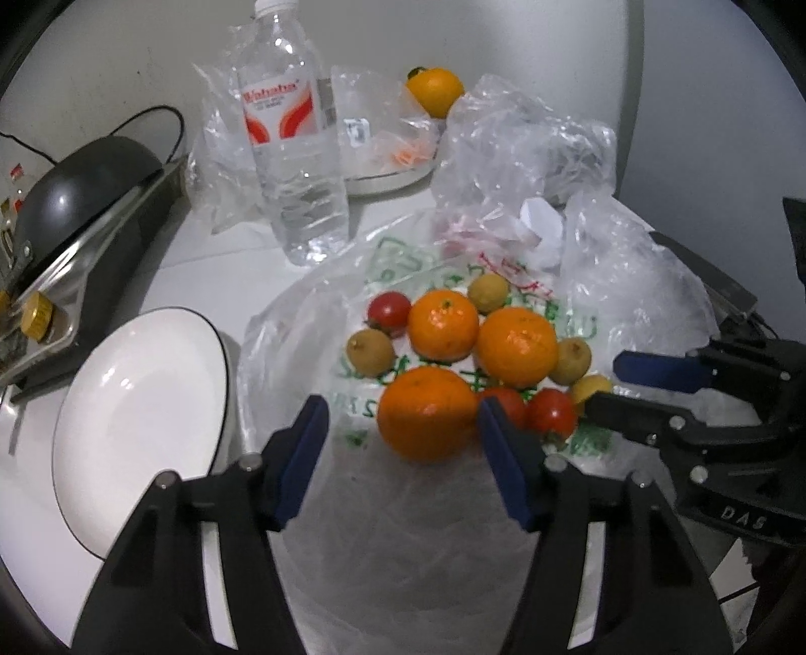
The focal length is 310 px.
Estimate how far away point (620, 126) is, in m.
0.535
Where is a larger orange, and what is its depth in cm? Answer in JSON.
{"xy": [426, 410], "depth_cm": 11.7}
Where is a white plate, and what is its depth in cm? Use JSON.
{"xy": [144, 408], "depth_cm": 14.9}
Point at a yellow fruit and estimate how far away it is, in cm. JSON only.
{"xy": [434, 87], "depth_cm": 35.5}
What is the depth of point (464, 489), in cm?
12.8
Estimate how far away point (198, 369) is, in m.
0.166
